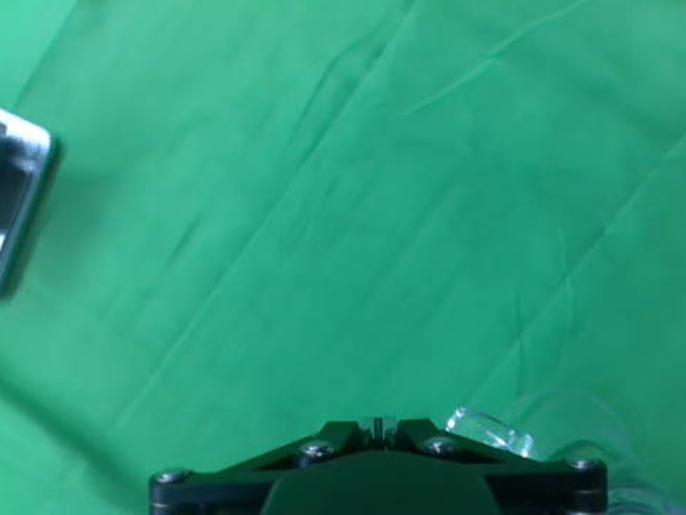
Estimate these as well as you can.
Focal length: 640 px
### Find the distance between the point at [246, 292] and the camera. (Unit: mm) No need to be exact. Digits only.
440

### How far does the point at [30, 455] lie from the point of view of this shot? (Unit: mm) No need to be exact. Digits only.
474

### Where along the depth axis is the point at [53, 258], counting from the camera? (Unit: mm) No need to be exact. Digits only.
458

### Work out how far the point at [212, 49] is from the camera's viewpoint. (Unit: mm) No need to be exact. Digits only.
424

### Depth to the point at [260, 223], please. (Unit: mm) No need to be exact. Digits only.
433

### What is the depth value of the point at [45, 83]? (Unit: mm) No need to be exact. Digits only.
444

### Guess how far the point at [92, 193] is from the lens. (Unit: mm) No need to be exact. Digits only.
448

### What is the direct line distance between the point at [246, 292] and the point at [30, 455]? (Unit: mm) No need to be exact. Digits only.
195

